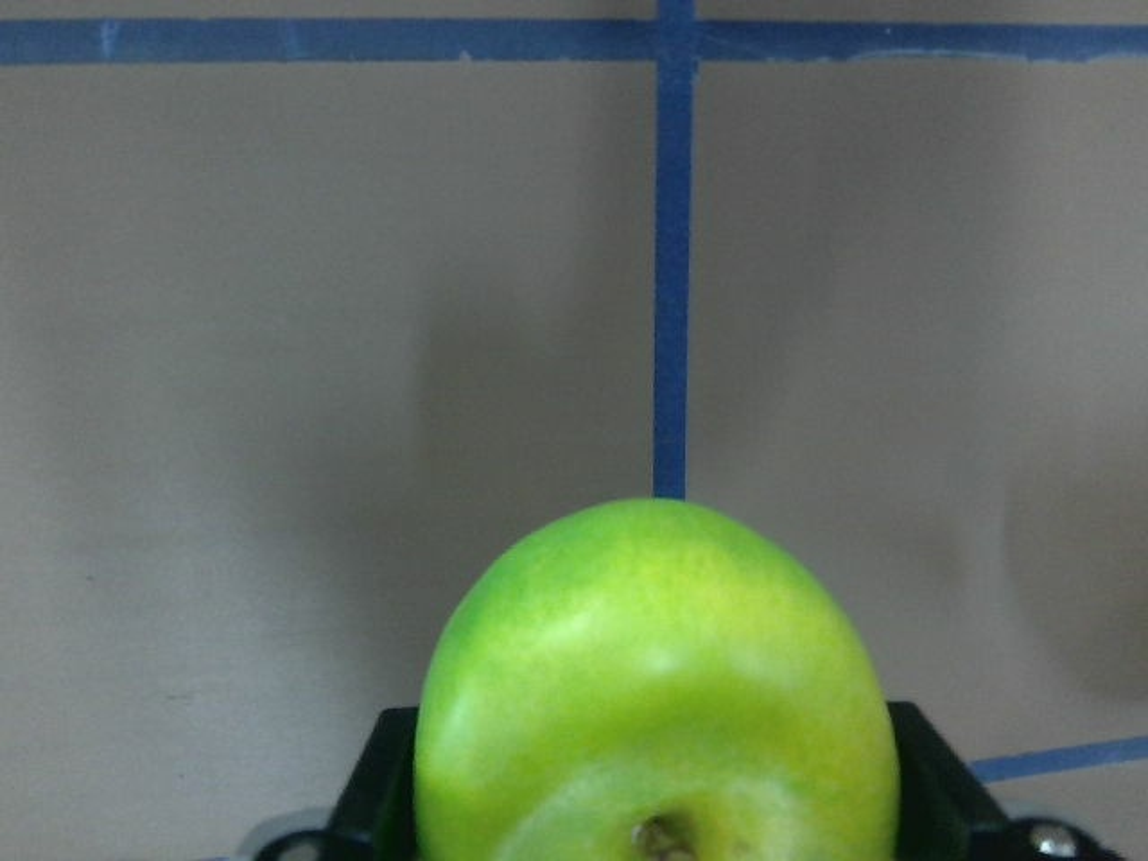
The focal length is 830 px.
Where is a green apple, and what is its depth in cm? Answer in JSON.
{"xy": [652, 691], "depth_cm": 12.2}
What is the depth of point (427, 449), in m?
0.232
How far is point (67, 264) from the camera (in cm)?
20.6
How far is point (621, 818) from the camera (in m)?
0.124
